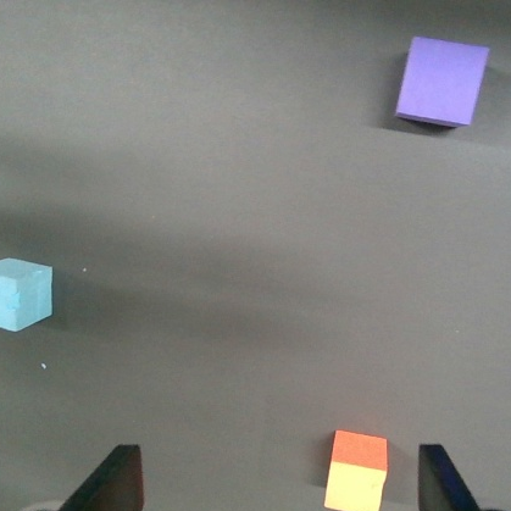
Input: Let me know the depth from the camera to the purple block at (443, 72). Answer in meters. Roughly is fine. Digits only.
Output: 0.38
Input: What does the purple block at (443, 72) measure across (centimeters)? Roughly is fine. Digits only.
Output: 6
